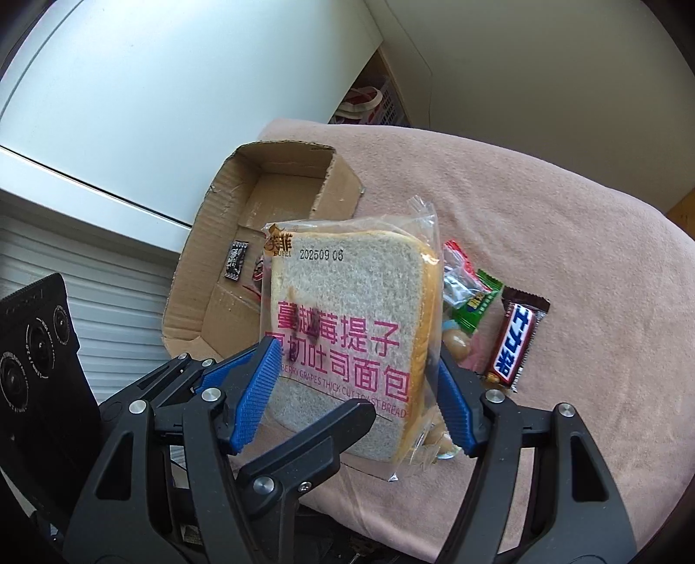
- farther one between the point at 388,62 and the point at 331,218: The point at 388,62
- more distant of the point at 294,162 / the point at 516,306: The point at 294,162
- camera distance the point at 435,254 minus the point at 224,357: -0.19 metres
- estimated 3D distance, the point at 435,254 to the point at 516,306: 0.12 metres
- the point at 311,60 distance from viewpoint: 0.37 metres
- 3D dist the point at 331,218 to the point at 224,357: 0.21 metres
